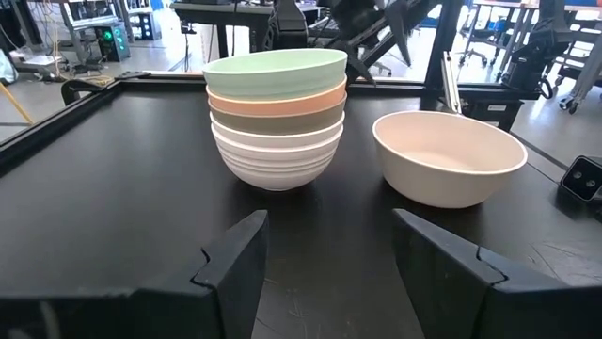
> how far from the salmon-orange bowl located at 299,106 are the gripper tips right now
Around 19.7 cm
